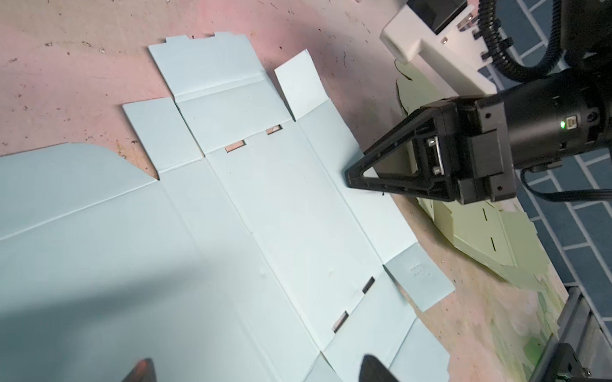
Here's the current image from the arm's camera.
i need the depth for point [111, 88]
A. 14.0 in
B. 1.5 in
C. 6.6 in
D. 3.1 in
C

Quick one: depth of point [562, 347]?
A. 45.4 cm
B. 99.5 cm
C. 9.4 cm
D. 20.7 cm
A

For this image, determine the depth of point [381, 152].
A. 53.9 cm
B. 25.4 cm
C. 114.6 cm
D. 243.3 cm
B

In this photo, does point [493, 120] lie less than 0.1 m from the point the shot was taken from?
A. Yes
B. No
B

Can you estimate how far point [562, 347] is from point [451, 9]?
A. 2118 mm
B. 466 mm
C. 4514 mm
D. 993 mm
B

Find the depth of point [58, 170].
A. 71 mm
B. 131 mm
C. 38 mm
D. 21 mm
B

